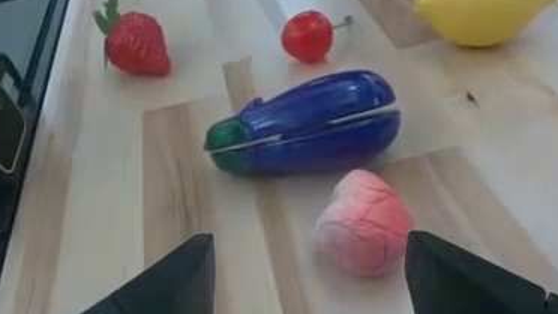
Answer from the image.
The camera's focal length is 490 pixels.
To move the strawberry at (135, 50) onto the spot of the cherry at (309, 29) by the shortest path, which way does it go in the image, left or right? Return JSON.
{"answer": "right"}
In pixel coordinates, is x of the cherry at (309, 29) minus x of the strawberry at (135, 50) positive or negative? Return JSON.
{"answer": "positive"}
